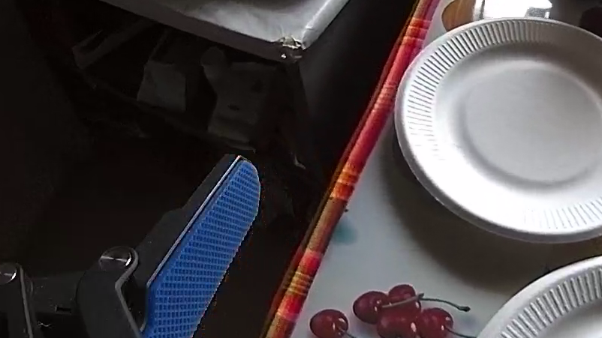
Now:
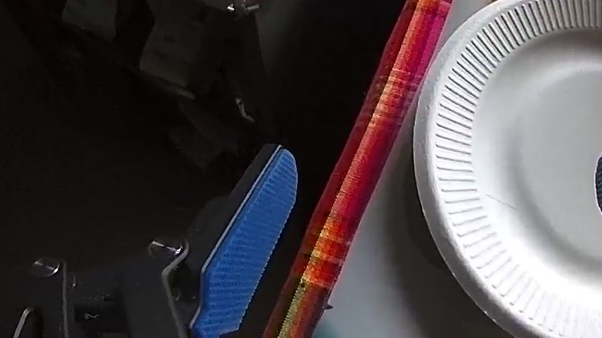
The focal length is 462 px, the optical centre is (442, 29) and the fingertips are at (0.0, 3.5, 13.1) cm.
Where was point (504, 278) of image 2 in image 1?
[463, 192]
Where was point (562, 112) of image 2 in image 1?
[497, 94]
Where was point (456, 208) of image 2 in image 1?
[424, 154]
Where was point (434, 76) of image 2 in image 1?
[405, 80]
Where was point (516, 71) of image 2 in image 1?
[464, 73]
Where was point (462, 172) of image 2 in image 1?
[426, 132]
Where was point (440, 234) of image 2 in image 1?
[417, 169]
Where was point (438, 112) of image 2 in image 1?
[408, 99]
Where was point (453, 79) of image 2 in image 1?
[416, 80]
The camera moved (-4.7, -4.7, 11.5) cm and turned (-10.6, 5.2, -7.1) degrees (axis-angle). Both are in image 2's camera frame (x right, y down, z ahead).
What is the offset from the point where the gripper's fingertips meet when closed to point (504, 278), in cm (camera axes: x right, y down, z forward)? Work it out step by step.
Match in image 1: (463, 192)
Lens distortion: too large to triangulate
Depth ≈ 13.8 cm
Right of the camera ≈ 2.1 cm
Down from the camera ≈ 8.4 cm
Offset = (right, down, depth) - fingertips = (2.1, 8.4, 13.8) - (0.0, 3.5, 13.1) = (2.1, 4.9, 0.7) cm
If I closed now, would that point be between the fingertips? no
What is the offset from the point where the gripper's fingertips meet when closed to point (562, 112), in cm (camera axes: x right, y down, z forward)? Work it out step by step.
Match in image 1: (497, 94)
Lens distortion: small
Corrected for the turn = (497, 94) rotated by (10.6, -5.2, 7.1) degrees = (451, 12)
Parallax in x = 451 - 562 = -111 px
Pixels from centre = 451 - 442 = 9 px
Depth = (focal length * move right - pixels from centre * move ahead) / parallax = (462 * (-4.7) - 9 * 11.5) / (-111) = (-2171.4 - 103.5) / (-111) = -2274.9 / (-111) = 20.5 cm
Right of the camera ≈ 5.5 cm
Down from the camera ≈ 3.8 cm
Offset = (right, down, depth) - fingertips = (5.5, 3.8, 20.5) - (0.0, 3.5, 13.1) = (5.5, 0.3, 7.4) cm
If I closed now, would that point be between the fingertips? no
